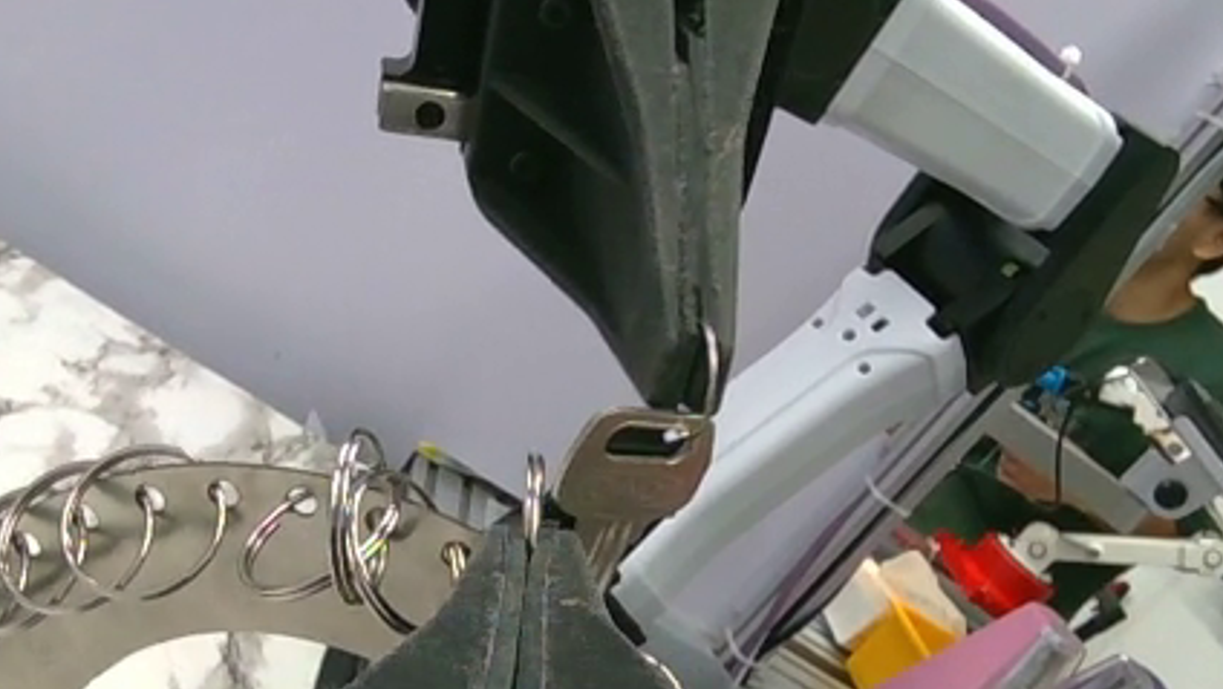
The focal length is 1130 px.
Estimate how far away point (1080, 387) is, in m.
0.81
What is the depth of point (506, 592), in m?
0.12
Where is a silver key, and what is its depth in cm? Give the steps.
Pixel: (636, 468)
Edges: (572, 513), (698, 417)
Span in pixels = sqrt((698 - 572)^2 + (513 - 417)^2) = 158 px
Actual span: about 2.4 cm
Depth = focal length * actual span / span in pixels = 1130 * 2.4 / 158 = 17.2 cm
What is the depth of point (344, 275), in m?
0.78
